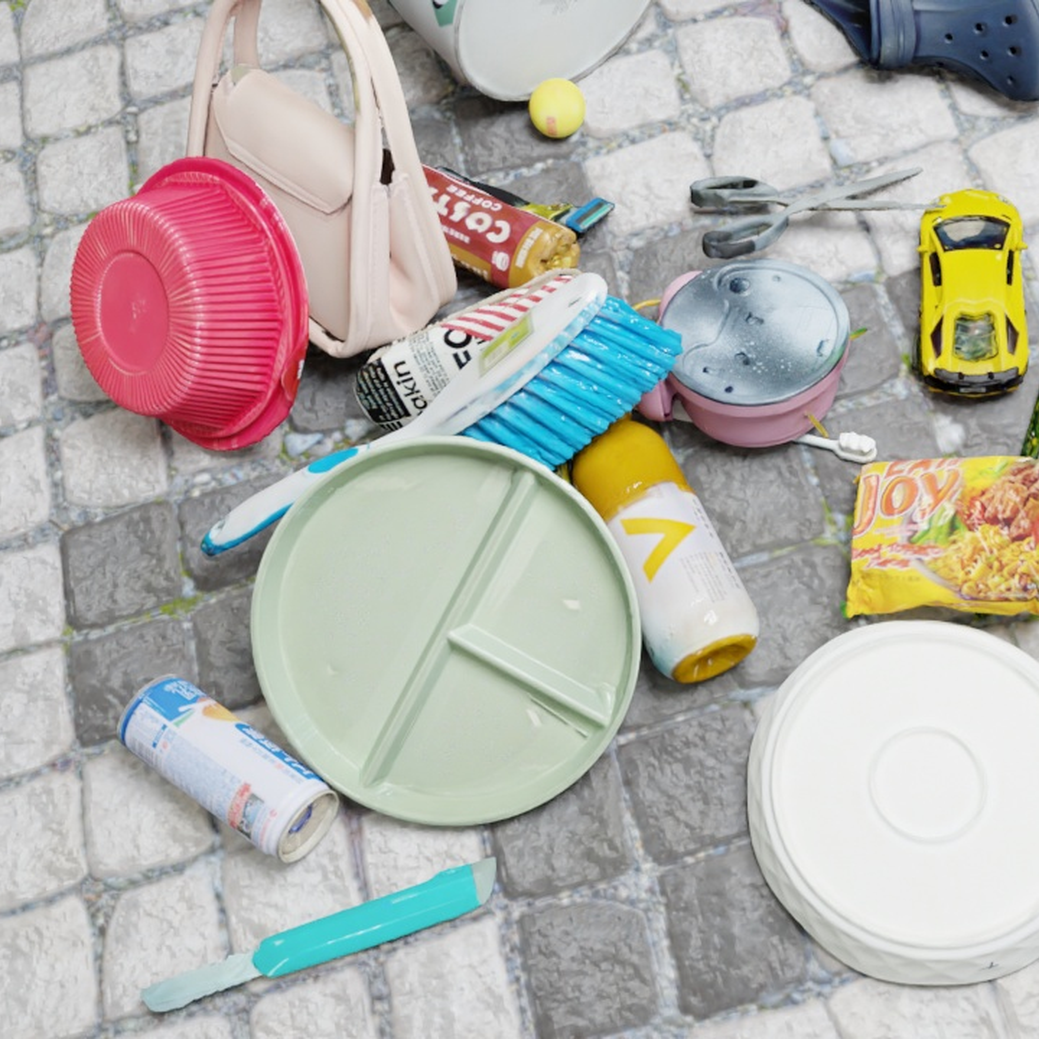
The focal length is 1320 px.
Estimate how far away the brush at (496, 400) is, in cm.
79.8
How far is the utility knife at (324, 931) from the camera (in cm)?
77.3
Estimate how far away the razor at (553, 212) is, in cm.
93.1
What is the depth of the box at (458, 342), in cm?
83.3
